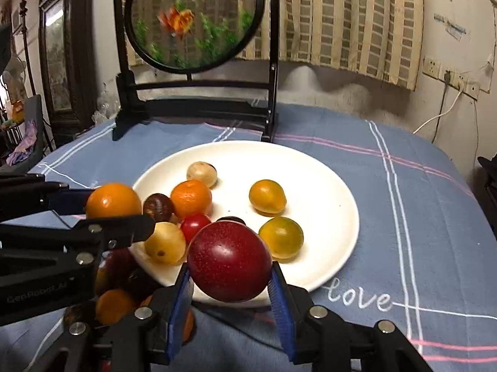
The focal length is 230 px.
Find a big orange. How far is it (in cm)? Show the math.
Pixel: (192, 197)
Endpoints: (172, 202), (211, 193)
Size in the image = sqrt((211 - 172)^2 + (202 - 193)^2) = 40 px
True size: about 4.1 cm
Depth = focal length * true size / size in the image = 230 * 4.1 / 40 = 23.6 cm
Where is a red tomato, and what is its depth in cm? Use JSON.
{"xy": [192, 224], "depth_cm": 21.5}
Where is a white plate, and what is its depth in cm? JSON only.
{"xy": [322, 204], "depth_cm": 26.3}
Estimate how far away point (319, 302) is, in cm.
18.2
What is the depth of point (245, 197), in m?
0.28
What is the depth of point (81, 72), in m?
1.06
